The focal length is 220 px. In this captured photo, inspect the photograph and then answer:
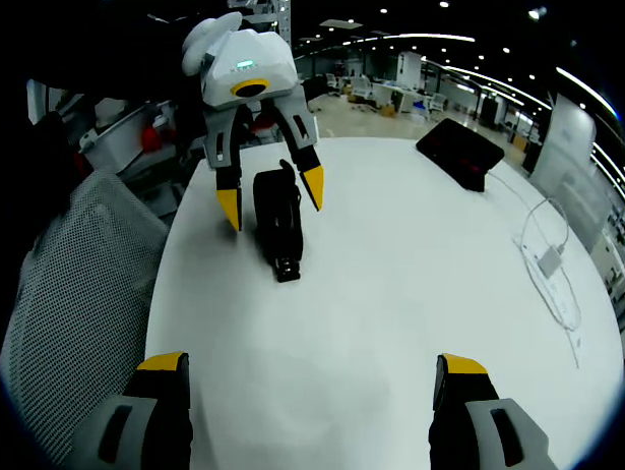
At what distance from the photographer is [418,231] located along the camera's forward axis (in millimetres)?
262

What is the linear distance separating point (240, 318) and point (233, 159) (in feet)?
0.50

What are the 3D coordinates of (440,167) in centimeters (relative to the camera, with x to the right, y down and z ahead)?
(28.5, -15.6, 40.5)

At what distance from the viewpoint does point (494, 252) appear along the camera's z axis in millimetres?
234

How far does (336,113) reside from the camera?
3118 millimetres

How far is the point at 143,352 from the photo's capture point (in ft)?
0.55

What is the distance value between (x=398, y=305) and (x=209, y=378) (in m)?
0.19

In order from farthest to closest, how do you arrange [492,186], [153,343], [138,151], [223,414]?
1. [138,151]
2. [492,186]
3. [153,343]
4. [223,414]

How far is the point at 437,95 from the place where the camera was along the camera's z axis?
320.8cm

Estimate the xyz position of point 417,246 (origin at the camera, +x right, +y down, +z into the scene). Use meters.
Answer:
(0.129, 0.013, 0.244)

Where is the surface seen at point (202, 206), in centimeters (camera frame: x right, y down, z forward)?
(-17.7, -4.9, 31.6)

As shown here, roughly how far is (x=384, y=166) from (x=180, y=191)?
1366 millimetres

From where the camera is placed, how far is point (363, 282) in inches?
8.32

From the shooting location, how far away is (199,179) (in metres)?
0.41

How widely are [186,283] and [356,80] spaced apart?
13.996 feet

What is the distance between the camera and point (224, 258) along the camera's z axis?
23.5 cm

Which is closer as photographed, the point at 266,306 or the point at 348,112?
the point at 266,306

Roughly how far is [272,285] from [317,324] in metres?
0.06

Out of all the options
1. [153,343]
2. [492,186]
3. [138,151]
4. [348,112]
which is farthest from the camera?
[348,112]

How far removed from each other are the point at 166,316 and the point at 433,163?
551 mm

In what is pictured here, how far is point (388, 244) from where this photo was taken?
246 mm

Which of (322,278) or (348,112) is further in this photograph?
(348,112)

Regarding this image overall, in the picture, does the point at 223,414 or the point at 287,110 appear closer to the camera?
the point at 223,414
